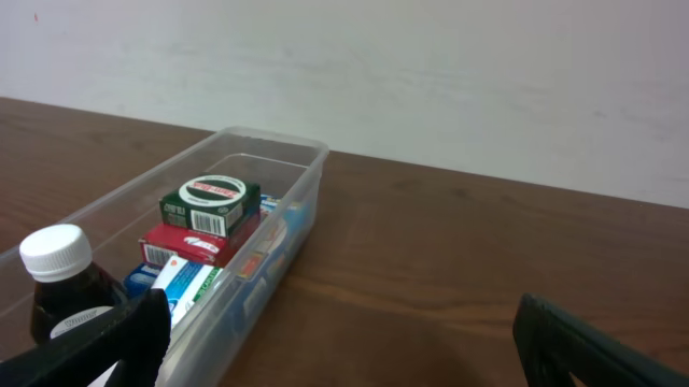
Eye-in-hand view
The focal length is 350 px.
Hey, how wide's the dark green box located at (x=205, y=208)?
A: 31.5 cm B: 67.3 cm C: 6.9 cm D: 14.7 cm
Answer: C
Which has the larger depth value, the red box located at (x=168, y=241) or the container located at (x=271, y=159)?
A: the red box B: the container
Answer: B
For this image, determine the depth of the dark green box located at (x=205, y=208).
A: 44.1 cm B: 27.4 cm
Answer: B
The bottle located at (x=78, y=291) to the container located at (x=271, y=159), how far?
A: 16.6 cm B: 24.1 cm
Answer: B
